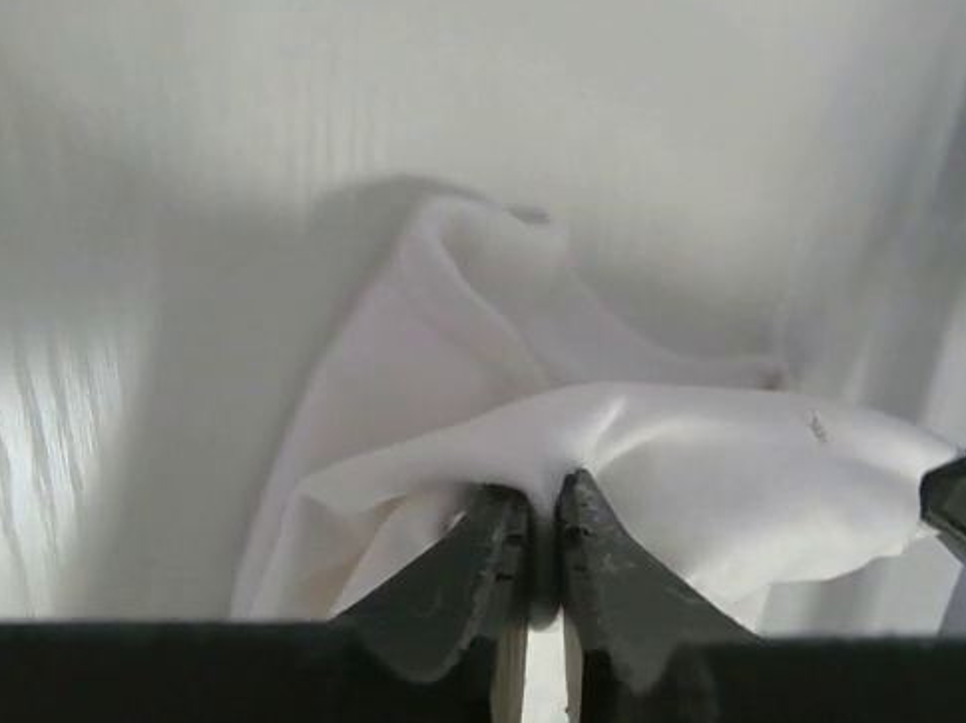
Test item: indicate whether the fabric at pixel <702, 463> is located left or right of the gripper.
The fabric at pixel <702, 463>? right.
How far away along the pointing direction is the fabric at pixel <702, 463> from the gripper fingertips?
2.3 cm forward.
